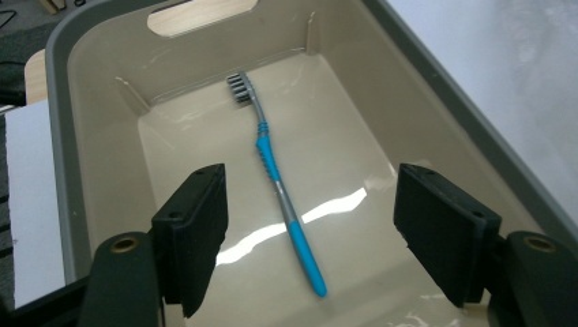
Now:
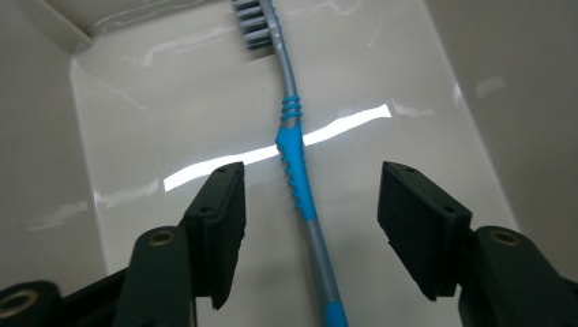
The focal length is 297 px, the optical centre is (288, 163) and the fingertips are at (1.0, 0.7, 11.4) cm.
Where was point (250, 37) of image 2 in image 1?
[237, 95]
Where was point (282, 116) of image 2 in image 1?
[258, 132]
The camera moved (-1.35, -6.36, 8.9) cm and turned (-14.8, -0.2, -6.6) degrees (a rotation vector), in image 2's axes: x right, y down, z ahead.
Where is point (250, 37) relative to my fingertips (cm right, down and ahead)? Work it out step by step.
Same point in image 1: (237, 95)
Lens distortion: small
Without the rotation = (237, 95) rotated by (14.8, 0.2, 6.6) degrees = (247, 1)
Shift in y = 1 - 37 = -36 px
Pixels from centre = 1 - 163 = -162 px
Depth = (focal length * move down - pixels from centre * move ahead) / shift = (297 * (-6.36) - (-162) * 8.9) / (-36) = (-1888.92 - (-1441.8)) / (-36) = -447.12 / (-36) = 12.4 cm
Right of the camera = (x - centre x) * depth / focal length = (250 - 288) * 12.4 / 297 = -1.6 cm
Down from the camera = (y - centre y) * depth / focal length = (37 - 163) * 12.4 / 297 = -5.3 cm
From the fingertips = (right, down, depth) - fingertips = (-1.6, -5.3, 12.4) - (1.0, 0.7, 11.4) = (-2.6, -6.0, 1.0) cm
If I closed now, would that point be between the fingertips? no
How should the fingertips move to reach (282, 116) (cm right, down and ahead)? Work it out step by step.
Same point in image 1: (258, 132)
Lens distortion: small
Without the rotation = (258, 132) rotated by (14.8, 0.2, 6.6) degrees = (266, 47)
Shift in y = 47 - 116 = -69 px
Pixels from centre = 47 - 163 = -116 px
Depth = (focal length * move down - pixels from centre * move ahead) / shift = (297 * (-6.36) - (-116) * 8.9) / (-69) = (-1888.92 - (-1032.4)) / (-69) = -856.52 / (-69) = 12.4 cm
Right of the camera = (x - centre x) * depth / focal length = (282 - 288) * 12.4 / 297 = -0.3 cm
Down from the camera = (y - centre y) * depth / focal length = (116 - 163) * 12.4 / 297 = -2.0 cm
From the fingertips = (right, down, depth) - fingertips = (-0.3, -2.0, 12.4) - (1.0, 0.7, 11.4) = (-1.3, -2.7, 1.0) cm
If I closed now, would that point be between the fingertips? no
